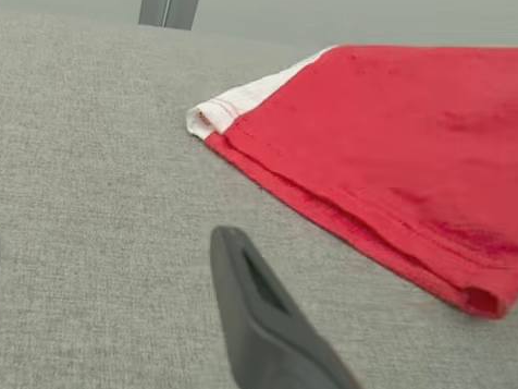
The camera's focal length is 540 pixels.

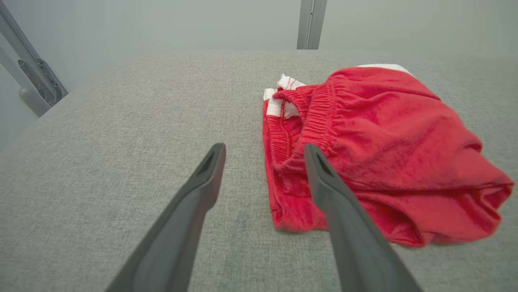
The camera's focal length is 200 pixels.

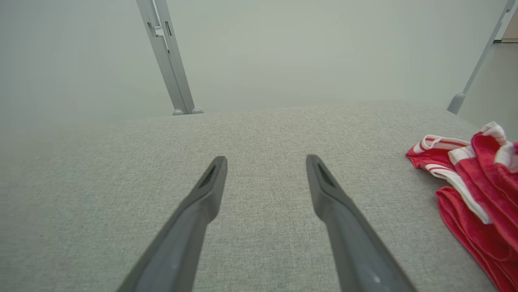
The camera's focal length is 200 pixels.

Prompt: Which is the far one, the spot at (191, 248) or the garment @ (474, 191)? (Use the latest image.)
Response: The garment @ (474, 191).

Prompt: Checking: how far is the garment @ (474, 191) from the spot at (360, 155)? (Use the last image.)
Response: 10.9 centimetres.

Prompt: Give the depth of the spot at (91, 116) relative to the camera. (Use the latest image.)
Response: 70.9 centimetres.

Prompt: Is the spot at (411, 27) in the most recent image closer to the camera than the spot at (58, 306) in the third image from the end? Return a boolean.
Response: False

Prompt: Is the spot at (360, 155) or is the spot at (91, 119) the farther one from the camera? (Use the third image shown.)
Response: The spot at (91, 119).

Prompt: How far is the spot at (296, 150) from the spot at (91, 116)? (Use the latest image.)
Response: 80.0 centimetres.

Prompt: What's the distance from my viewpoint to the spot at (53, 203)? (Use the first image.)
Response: 20.7 centimetres.

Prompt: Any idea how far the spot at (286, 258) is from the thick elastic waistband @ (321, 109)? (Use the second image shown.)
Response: 10.1 centimetres.

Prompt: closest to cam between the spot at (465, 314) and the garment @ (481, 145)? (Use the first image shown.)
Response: The spot at (465, 314).

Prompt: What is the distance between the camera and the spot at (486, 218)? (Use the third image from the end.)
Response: 24.9 centimetres.

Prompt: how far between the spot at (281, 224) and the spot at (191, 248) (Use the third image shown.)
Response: 13.1 centimetres.

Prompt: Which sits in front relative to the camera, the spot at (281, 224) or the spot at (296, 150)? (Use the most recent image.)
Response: The spot at (281, 224).

